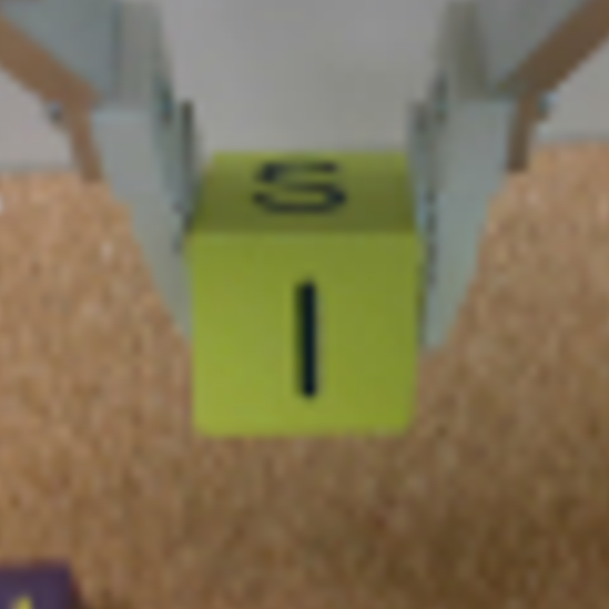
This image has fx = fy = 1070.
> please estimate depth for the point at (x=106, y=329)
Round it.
13 inches.
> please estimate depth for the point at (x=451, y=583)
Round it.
11 inches.
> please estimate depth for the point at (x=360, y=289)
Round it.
6 inches.
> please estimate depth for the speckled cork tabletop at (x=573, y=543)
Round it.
11 inches.
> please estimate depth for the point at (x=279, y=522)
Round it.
12 inches.
